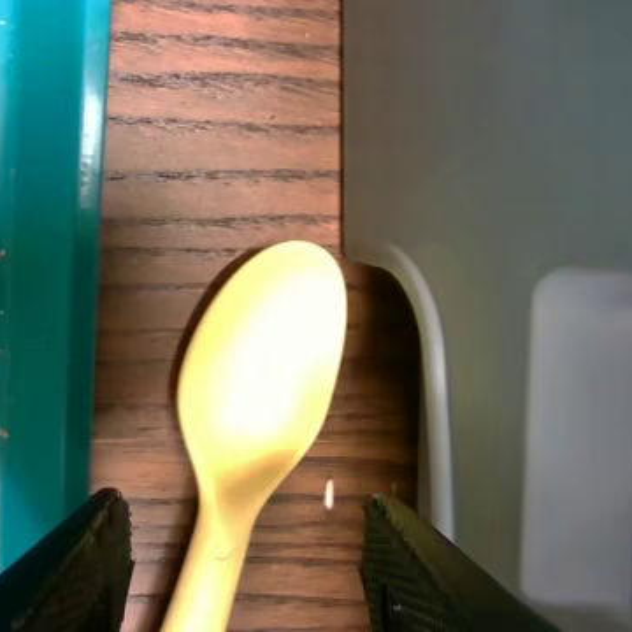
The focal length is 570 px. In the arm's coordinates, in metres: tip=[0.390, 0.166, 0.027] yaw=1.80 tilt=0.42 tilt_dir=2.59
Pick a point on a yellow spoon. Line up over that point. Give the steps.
Yellow spoon: at (258, 371)
Spot straight below the gripper: (213, 474)
Error right in the image: about 0.009 m
Error up in the image: about 0.021 m
Image right, in the arm's axes = (cos(yaw), sin(yaw)) = (cos(1.80), sin(1.80)) = (-0.227, 0.974)
Image up, in the arm's axes = (-sin(yaw), cos(yaw)) = (-0.974, -0.227)
Move = error right * image right + error up * image up = 0.009 * (-0.227, 0.974) + 0.021 * (-0.974, -0.227) = (-0.022, 0.004) m
New position = tip + move = (0.390, 0.166) + (-0.022, 0.004) = (0.368, 0.170) m
Length of the move = sqrt((-0.022)^2 + 0.004^2) = 0.022 m
Lined up already (within 0.02 m)? 0.022 >= 0.02, so no
